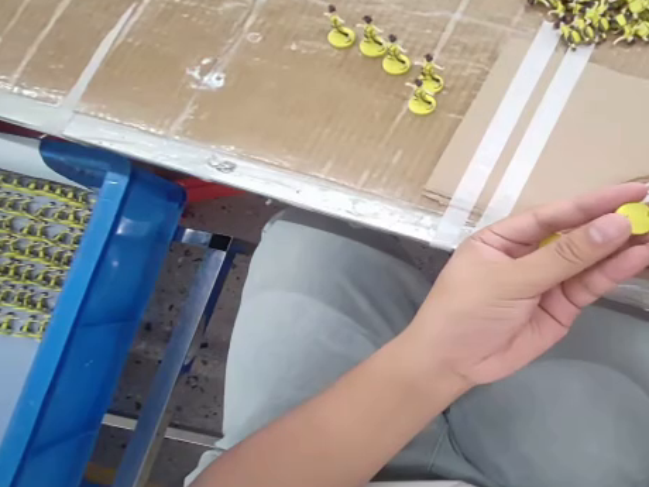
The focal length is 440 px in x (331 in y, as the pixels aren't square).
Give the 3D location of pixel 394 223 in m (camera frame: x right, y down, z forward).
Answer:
(0.046, -0.017, 0.282)

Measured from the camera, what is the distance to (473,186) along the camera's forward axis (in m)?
0.269

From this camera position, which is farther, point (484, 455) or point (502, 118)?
point (484, 455)

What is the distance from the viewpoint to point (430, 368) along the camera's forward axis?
0.198m

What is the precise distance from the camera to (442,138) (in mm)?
284

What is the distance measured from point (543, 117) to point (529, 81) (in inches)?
1.29

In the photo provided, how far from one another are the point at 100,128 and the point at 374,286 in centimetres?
23.5

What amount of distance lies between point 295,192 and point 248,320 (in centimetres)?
17.0

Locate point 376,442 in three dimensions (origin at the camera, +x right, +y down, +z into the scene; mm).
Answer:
(27, 138, 223)

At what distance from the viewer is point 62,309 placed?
466 mm

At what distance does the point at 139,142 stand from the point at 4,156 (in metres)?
0.385

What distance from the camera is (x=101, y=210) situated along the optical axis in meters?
0.472

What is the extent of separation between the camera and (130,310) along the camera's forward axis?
56.2 cm

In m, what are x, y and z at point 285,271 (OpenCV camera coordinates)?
(-0.029, 0.031, 0.382)

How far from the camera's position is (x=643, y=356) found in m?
0.277

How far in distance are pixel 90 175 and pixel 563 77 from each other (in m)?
0.445

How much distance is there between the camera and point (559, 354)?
0.965ft

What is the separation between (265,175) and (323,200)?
0.044m

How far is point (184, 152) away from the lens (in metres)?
0.328
